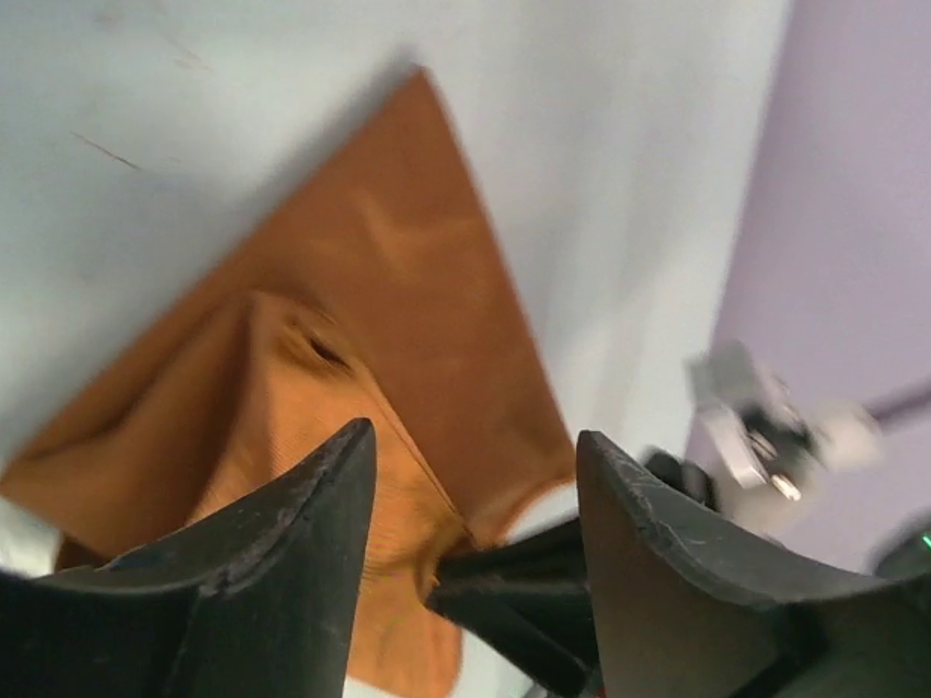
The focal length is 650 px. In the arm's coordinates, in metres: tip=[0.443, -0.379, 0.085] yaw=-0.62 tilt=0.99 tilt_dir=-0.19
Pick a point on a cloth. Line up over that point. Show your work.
Cloth: pixel (353, 320)
Where the gripper would land: (304, 367)
Error right in the image ≈ 0.027 m
Error up in the image ≈ 0.001 m
Image right, in the arm's axes = (cos(yaw), sin(yaw)) = (cos(-0.62), sin(-0.62)) = (0.814, -0.581)
Image up, in the arm's axes = (-sin(yaw), cos(yaw)) = (0.581, 0.814)
Move = error right × image right + error up × image up = 0.027 × (0.814, -0.581) + 0.001 × (0.581, 0.814) = (0.023, -0.015) m
Target = tip + move = (0.443, -0.379) + (0.023, -0.015) = (0.466, -0.394) m
Length of the move = √(0.023² + (-0.015)²) = 0.027 m
Lined up to begin with (within 0.02 m)? 0.027 ≥ 0.02, so no
